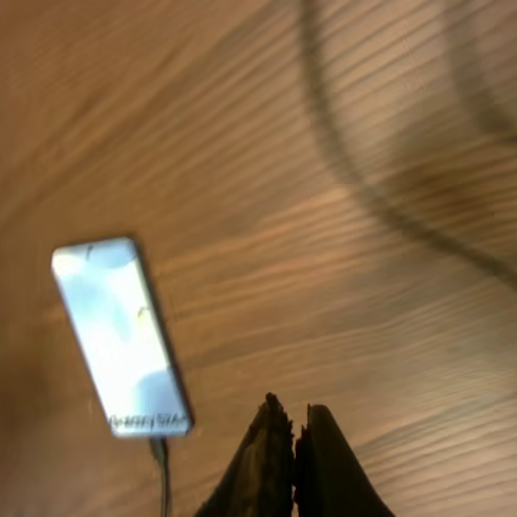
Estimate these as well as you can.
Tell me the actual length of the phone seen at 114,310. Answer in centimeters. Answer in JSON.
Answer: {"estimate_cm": 15.9}
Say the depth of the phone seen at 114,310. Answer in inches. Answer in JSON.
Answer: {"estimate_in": 13.4}
